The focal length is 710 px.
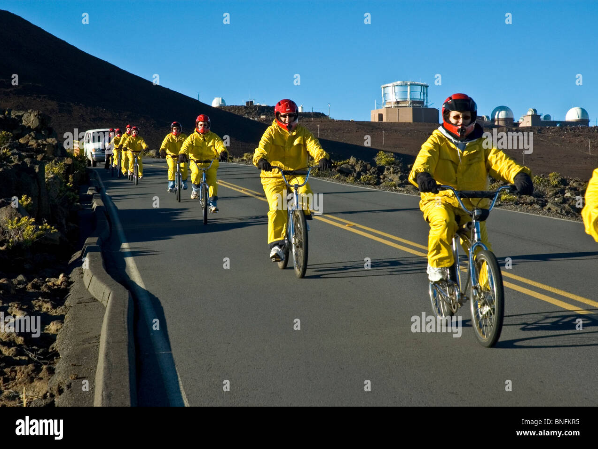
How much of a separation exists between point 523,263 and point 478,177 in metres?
3.69

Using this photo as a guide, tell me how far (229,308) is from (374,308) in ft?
4.98

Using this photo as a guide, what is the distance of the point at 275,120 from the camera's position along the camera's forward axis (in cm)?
944

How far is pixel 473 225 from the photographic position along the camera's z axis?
5.85 m

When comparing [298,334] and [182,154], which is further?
[182,154]

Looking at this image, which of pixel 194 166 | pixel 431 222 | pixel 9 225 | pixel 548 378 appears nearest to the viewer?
pixel 548 378

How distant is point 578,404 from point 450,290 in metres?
1.69

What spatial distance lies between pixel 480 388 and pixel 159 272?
5.61 meters

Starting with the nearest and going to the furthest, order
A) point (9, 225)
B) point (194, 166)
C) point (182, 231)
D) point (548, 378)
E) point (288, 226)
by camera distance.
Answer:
1. point (548, 378)
2. point (288, 226)
3. point (9, 225)
4. point (182, 231)
5. point (194, 166)

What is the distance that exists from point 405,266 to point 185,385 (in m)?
4.89

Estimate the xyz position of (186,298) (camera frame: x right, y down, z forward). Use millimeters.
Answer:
(-1261, 832, 7947)

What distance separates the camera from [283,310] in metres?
7.27

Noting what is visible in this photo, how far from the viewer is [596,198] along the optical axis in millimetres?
3601

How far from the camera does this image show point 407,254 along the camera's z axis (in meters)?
10.3

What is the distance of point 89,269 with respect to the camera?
8768mm

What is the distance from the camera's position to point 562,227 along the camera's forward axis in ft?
43.6

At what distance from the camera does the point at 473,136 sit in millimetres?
6171

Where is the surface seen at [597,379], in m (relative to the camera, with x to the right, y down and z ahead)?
(2.12, 1.10, 5.03)

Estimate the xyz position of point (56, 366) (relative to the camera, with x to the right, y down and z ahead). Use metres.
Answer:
(-1.93, 1.13, 5.63)

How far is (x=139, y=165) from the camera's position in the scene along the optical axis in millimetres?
25848

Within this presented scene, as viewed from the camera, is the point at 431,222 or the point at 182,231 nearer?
the point at 431,222

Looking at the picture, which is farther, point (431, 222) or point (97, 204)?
point (97, 204)

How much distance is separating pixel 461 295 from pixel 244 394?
2.16m
